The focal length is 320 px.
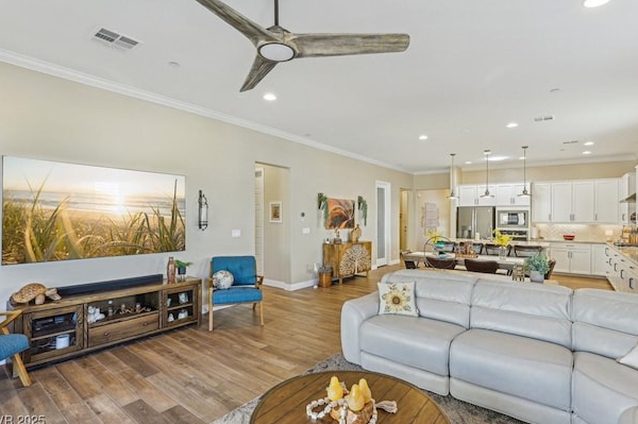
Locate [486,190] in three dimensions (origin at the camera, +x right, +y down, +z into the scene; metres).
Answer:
(4.47, -0.57, 8.45)

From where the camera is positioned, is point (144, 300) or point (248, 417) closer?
point (248, 417)

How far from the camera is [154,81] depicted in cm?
377

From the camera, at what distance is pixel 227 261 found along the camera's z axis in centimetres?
469

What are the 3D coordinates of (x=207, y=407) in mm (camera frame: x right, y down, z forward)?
(-857, 1512, 2522)

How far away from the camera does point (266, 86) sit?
3.89 meters

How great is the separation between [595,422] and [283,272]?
513cm

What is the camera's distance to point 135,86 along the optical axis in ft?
12.9

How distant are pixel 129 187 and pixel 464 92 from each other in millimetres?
4297

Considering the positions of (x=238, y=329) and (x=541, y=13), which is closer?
(x=541, y=13)

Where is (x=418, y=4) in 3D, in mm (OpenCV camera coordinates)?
(728, -1516, 2309)

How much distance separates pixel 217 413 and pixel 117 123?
3422 mm

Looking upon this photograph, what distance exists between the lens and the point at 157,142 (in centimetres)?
430

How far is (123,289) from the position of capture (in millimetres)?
3661

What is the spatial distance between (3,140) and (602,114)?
7456 millimetres

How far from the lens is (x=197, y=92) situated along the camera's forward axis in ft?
13.5

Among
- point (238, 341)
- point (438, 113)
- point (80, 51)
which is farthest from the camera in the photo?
point (438, 113)

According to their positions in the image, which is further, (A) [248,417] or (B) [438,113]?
(B) [438,113]

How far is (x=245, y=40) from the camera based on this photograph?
9.42 ft

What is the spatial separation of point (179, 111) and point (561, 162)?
9.32 metres

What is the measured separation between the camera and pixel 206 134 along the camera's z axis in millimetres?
4843

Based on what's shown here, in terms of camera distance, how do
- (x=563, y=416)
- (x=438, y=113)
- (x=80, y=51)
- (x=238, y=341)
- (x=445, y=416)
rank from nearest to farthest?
(x=445, y=416)
(x=563, y=416)
(x=80, y=51)
(x=238, y=341)
(x=438, y=113)

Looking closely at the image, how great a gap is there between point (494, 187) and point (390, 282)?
23.2 ft
